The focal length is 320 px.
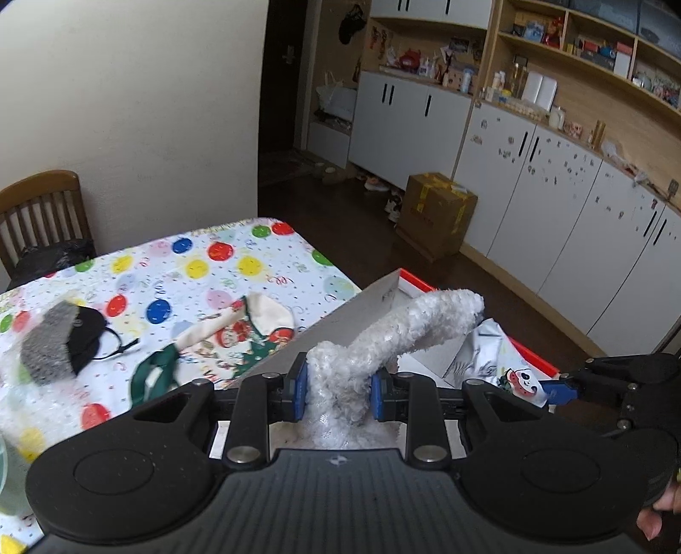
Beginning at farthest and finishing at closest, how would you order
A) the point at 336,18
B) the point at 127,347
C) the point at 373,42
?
the point at 336,18 → the point at 373,42 → the point at 127,347

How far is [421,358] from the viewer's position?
0.36m

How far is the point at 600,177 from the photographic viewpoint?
3.483ft

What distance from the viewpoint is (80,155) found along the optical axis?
28.51 inches

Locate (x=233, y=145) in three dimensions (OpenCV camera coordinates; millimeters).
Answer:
(-401, -527, 1096)

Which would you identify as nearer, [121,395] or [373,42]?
[121,395]

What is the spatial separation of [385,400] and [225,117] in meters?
1.19

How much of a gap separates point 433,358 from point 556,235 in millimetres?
1480

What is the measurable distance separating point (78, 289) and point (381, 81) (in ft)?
7.22

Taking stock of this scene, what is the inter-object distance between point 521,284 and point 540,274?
143mm

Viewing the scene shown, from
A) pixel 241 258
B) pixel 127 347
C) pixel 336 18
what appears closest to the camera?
pixel 127 347

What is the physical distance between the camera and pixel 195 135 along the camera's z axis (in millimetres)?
977

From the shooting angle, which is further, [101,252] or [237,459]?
[101,252]

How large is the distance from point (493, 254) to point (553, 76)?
3.889 ft

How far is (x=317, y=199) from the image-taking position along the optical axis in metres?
2.24

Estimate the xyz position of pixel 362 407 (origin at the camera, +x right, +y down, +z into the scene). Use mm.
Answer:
(9, 46, 113)

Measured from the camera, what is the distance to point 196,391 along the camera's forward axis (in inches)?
3.31

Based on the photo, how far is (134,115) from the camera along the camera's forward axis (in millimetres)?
783

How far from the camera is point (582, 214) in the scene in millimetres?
1207

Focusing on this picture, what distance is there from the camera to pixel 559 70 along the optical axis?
1.17 m

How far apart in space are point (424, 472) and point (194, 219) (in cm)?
130.4

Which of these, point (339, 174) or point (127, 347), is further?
point (339, 174)

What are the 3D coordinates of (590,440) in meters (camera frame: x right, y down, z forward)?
(0.057, 0.036, 0.049)
